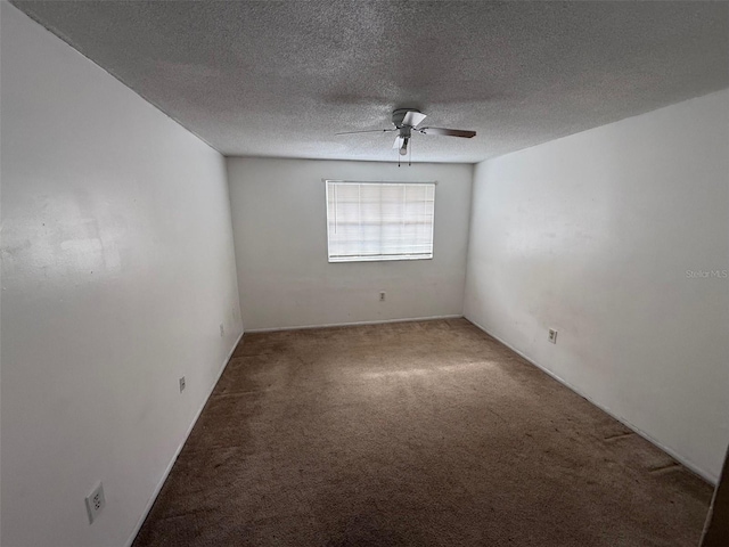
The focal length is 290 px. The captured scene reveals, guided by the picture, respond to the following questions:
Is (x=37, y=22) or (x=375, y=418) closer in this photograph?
(x=37, y=22)

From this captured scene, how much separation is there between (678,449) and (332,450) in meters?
2.23

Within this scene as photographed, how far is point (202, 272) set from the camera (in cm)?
252

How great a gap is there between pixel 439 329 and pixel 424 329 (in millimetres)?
201

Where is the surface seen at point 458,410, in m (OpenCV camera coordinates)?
(0.76, 1.11, 2.38)

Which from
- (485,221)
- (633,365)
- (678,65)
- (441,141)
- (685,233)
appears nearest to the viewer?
(678,65)

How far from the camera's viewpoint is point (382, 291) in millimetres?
4164

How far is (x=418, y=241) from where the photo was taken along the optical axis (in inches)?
164

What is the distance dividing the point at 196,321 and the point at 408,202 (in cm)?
289

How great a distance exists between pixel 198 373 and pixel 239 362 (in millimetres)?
801

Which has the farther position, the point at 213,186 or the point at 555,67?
the point at 213,186

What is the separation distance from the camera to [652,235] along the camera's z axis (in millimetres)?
1965

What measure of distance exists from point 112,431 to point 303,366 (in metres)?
1.84

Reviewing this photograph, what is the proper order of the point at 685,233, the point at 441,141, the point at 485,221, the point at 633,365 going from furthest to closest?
the point at 485,221 > the point at 441,141 > the point at 633,365 > the point at 685,233

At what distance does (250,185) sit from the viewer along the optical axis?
11.6 ft

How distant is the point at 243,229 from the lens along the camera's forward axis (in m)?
3.65

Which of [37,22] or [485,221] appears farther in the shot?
[485,221]

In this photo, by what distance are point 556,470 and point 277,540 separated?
166 centimetres

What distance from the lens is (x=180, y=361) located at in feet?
6.68

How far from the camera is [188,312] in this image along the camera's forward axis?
220 cm

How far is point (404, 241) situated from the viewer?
4117mm

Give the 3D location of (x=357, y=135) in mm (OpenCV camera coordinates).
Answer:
(-62, -1158, 2467)

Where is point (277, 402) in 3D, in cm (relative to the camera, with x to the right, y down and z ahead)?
(-74, 109, 249)
